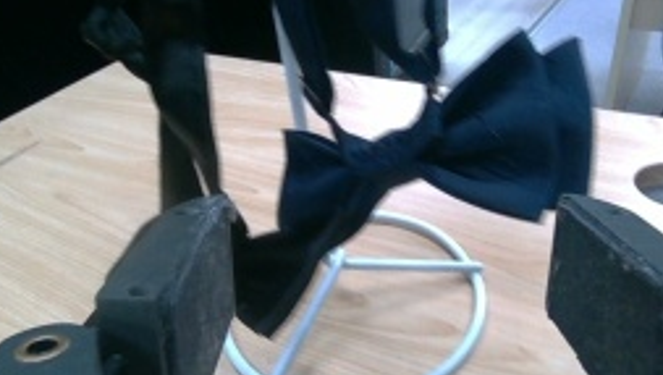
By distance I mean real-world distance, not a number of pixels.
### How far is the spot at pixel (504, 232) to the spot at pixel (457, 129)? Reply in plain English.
Around 178 mm, point to point.

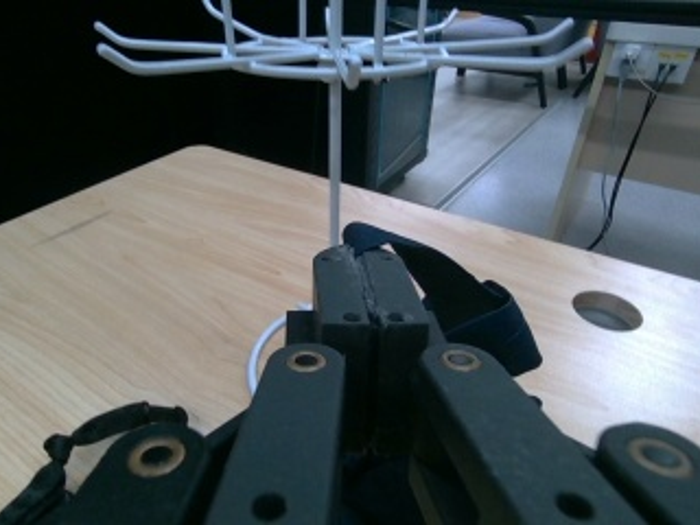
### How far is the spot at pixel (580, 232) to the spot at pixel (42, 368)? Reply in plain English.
Around 1756 mm, point to point.

